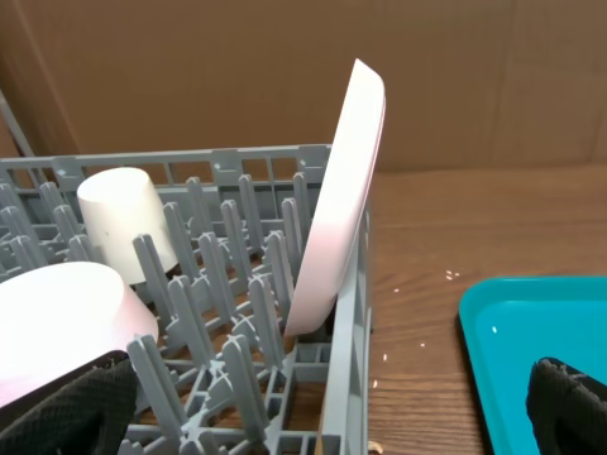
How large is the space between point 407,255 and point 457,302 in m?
0.082

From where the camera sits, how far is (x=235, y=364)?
20.0 centimetres

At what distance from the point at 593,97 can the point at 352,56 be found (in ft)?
1.075

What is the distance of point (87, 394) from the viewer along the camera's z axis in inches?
3.16

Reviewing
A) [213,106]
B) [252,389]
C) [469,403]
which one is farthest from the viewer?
[213,106]

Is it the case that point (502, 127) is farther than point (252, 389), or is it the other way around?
point (502, 127)

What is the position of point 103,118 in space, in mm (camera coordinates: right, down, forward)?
(-294, -161, 626)

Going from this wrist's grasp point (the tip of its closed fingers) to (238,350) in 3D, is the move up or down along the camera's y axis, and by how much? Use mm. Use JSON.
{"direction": "down", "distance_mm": 25}

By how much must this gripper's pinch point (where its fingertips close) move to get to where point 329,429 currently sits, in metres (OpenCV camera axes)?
(0.003, 0.037, 0.048)

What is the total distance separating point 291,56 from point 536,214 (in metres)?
0.365

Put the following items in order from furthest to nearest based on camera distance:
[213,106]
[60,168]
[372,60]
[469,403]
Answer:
[213,106], [372,60], [60,168], [469,403]

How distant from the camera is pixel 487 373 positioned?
27.5 cm

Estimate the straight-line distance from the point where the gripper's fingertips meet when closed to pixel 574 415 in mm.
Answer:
50

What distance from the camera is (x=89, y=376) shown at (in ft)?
0.267

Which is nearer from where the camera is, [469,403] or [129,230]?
[469,403]

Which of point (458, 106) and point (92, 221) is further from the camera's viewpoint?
point (458, 106)

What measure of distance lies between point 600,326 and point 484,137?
1.107 ft

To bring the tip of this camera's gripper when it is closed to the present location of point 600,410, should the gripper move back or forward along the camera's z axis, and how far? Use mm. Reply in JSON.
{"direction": "back", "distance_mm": 28}

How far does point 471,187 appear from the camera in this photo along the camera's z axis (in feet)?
1.758

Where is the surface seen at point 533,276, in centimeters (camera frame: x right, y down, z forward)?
(21.2, 4.5, 36.4)

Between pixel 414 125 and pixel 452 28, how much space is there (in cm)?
13.0

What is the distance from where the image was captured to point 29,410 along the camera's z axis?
0.068m

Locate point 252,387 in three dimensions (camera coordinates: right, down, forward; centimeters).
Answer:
(-2.5, 7.9, 20.5)

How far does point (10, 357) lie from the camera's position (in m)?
0.224

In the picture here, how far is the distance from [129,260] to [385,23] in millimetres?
404

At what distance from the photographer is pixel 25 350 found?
22.5 centimetres

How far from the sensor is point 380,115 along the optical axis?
0.206 m
